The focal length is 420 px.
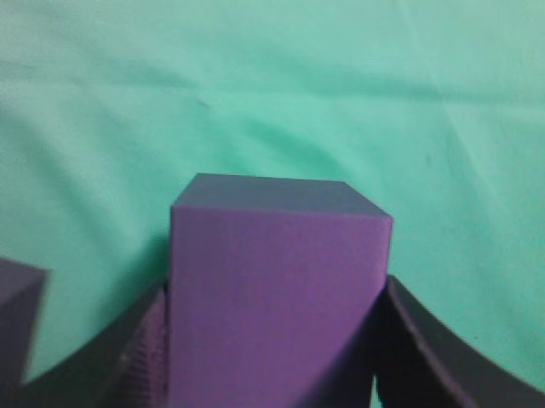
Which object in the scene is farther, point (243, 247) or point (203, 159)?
point (203, 159)

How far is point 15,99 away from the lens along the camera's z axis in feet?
0.63

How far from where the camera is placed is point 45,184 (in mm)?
199

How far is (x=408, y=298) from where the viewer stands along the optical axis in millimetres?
105

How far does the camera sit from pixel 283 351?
0.11m

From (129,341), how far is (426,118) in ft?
0.56

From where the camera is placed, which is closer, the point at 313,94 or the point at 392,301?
the point at 392,301

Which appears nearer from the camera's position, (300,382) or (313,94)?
(300,382)

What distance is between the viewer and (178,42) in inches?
7.55

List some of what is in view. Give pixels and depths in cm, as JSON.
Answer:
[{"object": "block", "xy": [278, 290], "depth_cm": 10.6}]

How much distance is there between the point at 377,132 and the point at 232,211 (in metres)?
0.12

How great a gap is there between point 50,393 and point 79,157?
0.495 ft

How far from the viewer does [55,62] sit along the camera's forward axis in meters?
0.19

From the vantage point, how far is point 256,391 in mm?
109

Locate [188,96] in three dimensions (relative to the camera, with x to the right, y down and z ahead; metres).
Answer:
(-0.040, -0.043, 0.196)

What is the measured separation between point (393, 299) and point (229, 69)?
0.13m

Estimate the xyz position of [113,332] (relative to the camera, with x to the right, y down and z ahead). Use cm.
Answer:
(-3.3, 3.0, 8.7)

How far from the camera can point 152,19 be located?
190 millimetres
